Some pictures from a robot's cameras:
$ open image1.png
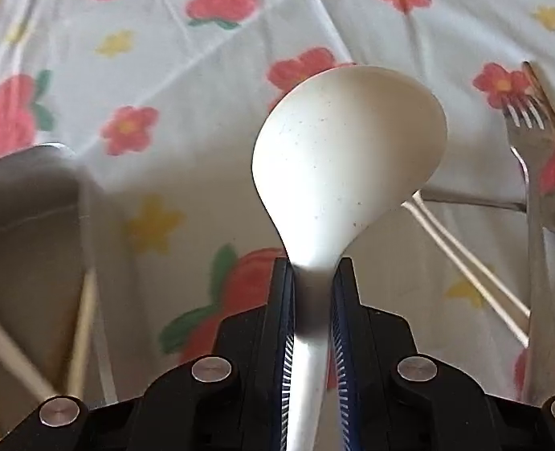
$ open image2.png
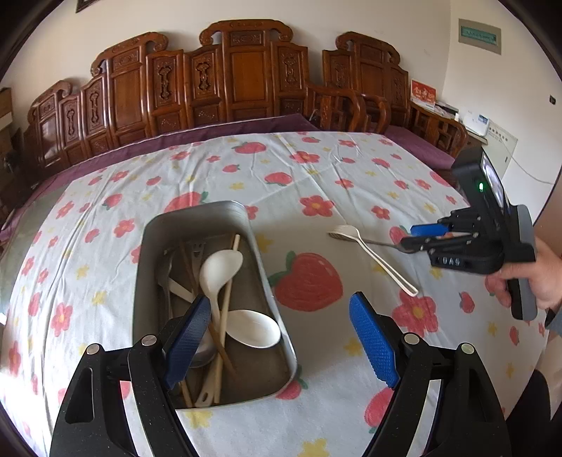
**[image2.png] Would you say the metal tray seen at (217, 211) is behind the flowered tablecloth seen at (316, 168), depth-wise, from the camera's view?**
nope

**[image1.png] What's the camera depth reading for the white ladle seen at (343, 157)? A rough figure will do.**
Approximately 11 centimeters.

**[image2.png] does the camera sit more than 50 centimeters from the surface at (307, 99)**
yep

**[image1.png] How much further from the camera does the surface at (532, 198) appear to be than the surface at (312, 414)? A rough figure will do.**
The surface at (532, 198) sits 9 centimeters further back.

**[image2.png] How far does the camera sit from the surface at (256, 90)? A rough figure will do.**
Estimated at 98 centimeters.

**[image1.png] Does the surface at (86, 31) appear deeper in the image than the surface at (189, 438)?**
yep

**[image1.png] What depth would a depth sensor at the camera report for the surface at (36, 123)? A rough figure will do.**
Its depth is about 29 centimeters.

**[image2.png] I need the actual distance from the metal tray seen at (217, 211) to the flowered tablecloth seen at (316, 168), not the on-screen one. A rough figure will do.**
They're about 25 centimeters apart.

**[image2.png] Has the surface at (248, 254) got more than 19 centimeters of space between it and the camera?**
yep

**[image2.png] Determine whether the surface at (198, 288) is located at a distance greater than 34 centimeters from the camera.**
nope

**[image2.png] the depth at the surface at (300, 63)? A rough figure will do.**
Depth: 93 centimeters.

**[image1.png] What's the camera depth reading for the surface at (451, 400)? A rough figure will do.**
7 centimeters or so.

